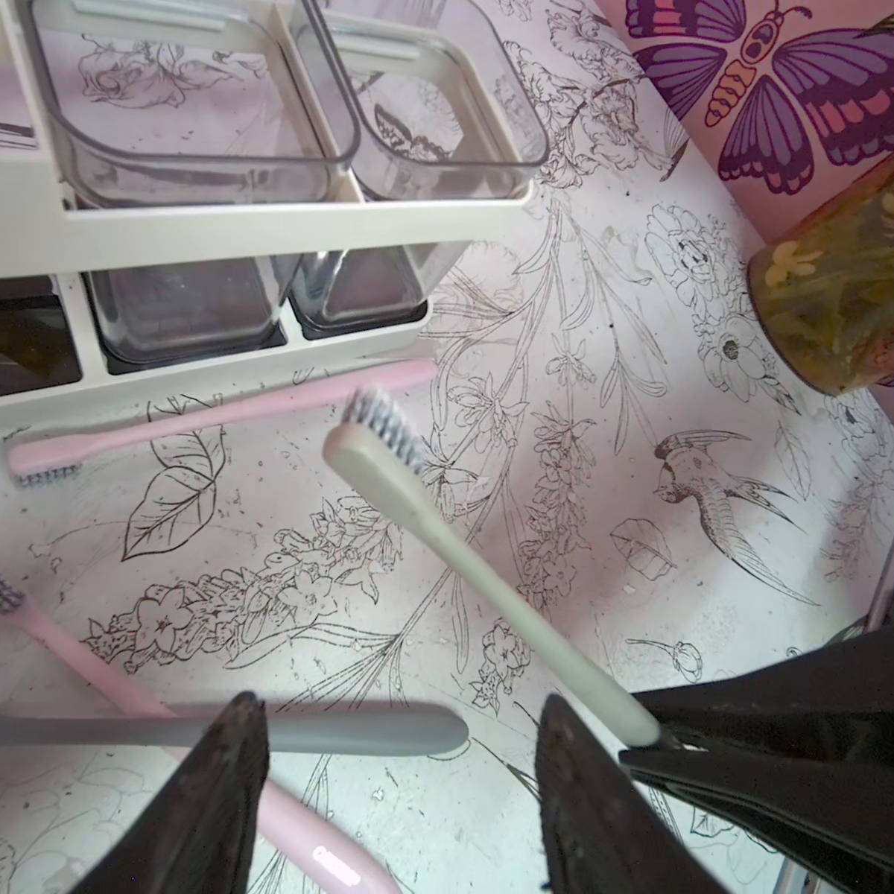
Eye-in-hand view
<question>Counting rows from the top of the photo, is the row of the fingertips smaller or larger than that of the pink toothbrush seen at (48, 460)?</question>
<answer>larger</answer>
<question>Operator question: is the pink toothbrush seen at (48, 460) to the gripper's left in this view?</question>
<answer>yep</answer>
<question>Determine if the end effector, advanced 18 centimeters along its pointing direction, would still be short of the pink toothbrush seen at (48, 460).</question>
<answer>nope</answer>
